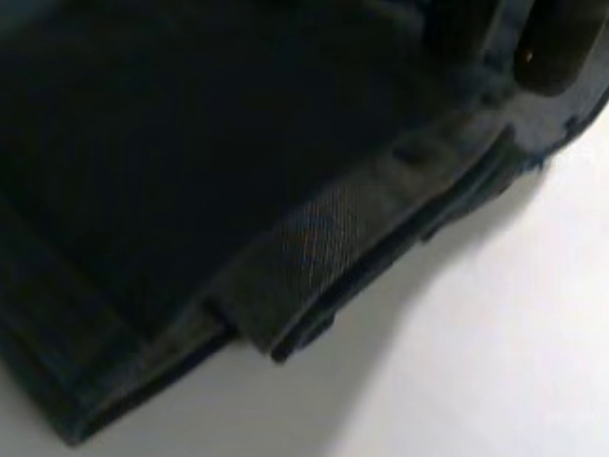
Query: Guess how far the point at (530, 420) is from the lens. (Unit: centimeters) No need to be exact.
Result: Somewhere near 19 centimetres.
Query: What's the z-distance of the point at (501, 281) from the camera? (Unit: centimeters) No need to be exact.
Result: Roughly 22 centimetres.
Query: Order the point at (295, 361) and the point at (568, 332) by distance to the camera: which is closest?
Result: The point at (295, 361) sits closer.
